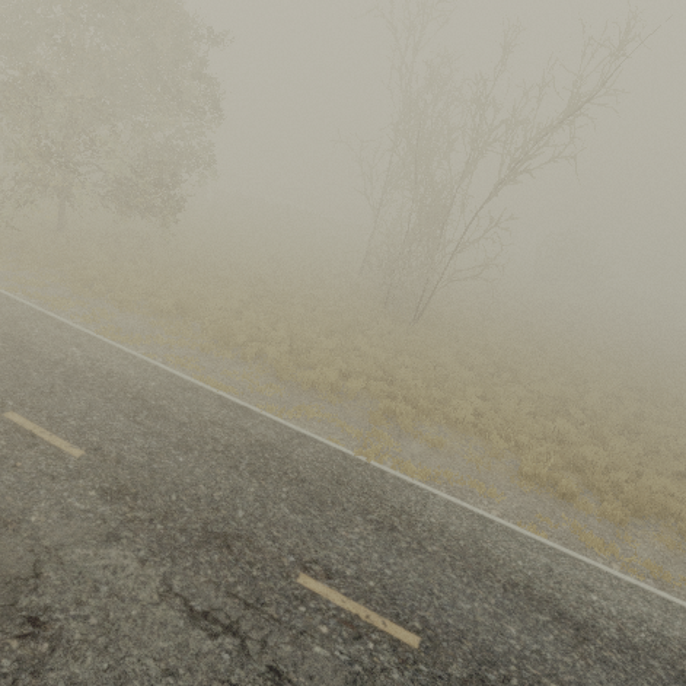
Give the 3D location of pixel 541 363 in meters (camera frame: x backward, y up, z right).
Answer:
(-21.05, -0.83, 8.86)

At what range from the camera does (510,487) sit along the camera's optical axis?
1107 cm

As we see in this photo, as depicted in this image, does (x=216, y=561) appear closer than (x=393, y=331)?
Yes

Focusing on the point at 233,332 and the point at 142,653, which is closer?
the point at 142,653

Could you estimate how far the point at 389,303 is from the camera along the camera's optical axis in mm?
24480

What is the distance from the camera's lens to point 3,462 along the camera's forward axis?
7289 mm

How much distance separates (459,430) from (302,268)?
50.7 ft

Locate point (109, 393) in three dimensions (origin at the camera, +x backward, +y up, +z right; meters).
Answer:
(-9.71, -1.01, -4.80)

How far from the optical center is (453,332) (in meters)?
21.4

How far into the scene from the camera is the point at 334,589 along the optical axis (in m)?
6.84

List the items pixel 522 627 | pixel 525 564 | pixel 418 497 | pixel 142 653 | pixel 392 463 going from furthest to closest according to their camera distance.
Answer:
pixel 392 463 > pixel 418 497 > pixel 525 564 > pixel 522 627 > pixel 142 653

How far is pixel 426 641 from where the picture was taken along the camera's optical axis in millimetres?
6496

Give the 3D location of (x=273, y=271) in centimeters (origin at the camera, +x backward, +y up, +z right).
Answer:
(-2434, 384, -369)

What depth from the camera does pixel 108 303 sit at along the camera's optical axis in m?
14.6

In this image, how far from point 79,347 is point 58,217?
11965mm

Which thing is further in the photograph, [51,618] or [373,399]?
[373,399]

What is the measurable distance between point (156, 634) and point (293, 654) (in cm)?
160

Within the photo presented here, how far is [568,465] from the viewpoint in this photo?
13011mm

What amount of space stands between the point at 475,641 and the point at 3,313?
12.5 m

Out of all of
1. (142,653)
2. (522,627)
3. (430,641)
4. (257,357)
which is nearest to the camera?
(142,653)

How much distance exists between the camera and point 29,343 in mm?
10711

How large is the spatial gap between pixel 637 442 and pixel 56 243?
2268cm

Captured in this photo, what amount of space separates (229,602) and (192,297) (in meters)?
12.5
